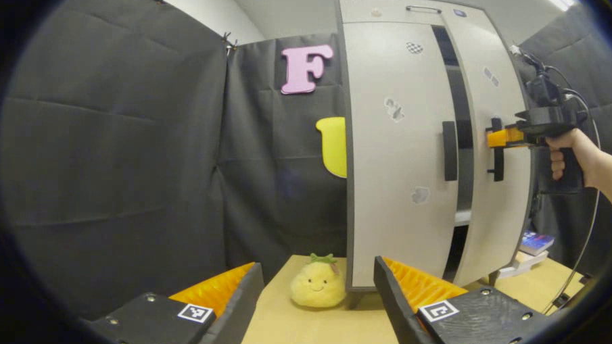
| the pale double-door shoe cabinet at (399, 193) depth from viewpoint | 0.480 meters |
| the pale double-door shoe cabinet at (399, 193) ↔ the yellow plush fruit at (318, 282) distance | 0.439 meters |
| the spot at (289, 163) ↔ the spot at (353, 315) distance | 0.832 meters |
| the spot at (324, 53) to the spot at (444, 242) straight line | 1.141 meters |
